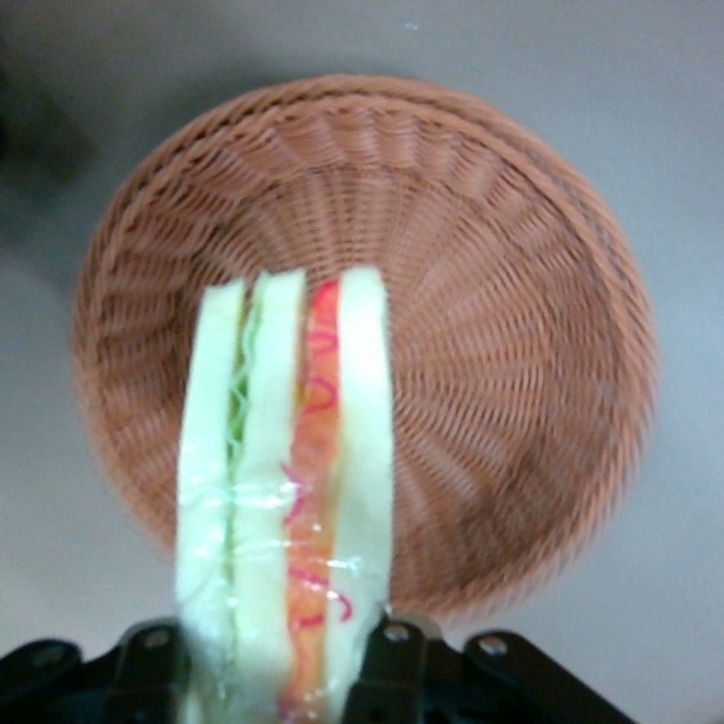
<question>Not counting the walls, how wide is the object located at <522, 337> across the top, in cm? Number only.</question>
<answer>27</answer>
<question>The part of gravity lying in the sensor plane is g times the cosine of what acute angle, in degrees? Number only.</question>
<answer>73</answer>
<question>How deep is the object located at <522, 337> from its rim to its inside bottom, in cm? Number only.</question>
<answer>5</answer>
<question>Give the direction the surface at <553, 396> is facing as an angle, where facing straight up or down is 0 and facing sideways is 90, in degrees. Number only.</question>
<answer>35</answer>
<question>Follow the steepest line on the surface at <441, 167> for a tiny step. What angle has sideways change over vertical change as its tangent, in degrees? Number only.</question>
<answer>47</answer>
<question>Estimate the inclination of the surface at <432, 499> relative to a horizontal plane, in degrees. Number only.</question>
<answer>11</answer>
